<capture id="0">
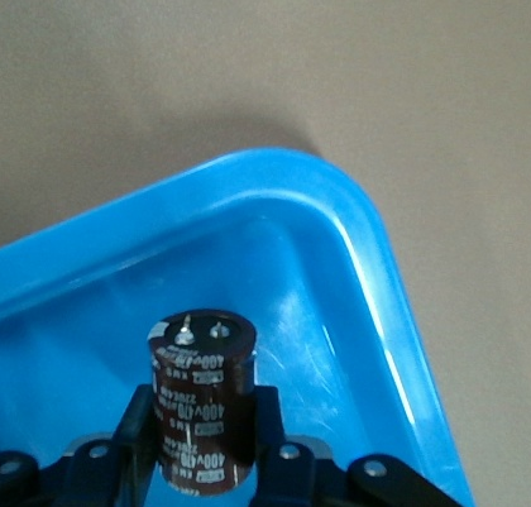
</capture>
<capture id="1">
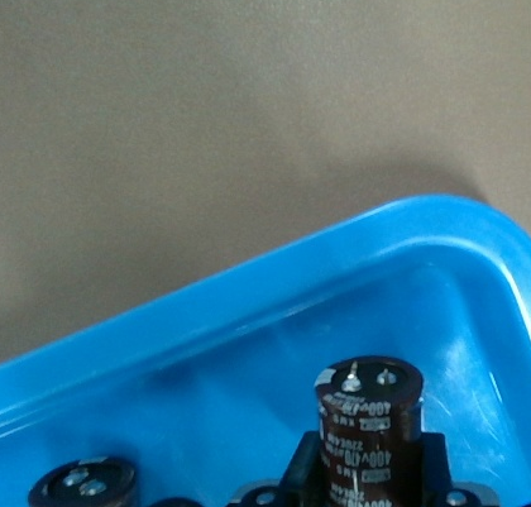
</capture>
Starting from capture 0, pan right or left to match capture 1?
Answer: Left
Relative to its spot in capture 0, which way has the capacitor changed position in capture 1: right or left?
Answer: Right
